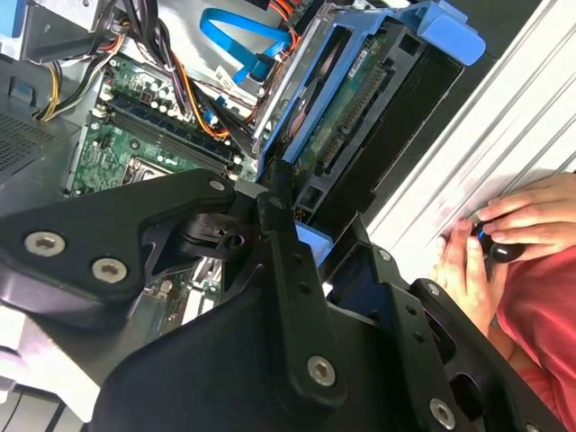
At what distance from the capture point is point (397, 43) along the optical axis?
0.11 metres

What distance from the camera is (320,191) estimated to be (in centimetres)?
13.8

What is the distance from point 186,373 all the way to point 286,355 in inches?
0.71

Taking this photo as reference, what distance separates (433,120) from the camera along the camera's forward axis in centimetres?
22.8

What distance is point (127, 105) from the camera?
35.9 cm

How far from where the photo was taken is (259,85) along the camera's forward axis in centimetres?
32.0

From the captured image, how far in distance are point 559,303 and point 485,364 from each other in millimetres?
671

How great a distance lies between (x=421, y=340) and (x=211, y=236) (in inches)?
2.65

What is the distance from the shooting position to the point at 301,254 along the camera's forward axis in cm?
9.7

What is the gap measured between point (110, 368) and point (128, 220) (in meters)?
0.03

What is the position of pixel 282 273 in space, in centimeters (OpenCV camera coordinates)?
(-0.1, 1.4, 8.6)

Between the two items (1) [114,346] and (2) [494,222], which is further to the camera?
(2) [494,222]

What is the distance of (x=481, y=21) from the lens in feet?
0.65

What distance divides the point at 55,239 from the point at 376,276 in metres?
0.09

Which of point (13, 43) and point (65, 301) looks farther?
point (13, 43)

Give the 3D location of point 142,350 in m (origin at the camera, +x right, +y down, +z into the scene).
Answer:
(-0.026, 0.025, 0.063)

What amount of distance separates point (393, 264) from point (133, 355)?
0.09 meters

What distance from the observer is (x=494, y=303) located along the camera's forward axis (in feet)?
1.60

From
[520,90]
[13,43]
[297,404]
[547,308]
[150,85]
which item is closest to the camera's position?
[297,404]

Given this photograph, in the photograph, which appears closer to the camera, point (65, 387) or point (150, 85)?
point (65, 387)

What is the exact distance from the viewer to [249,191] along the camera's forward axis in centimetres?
13.1

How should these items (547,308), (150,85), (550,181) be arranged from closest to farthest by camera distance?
(150,85) < (550,181) < (547,308)

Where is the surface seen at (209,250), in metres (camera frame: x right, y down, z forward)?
(-0.025, 0.012, 0.113)
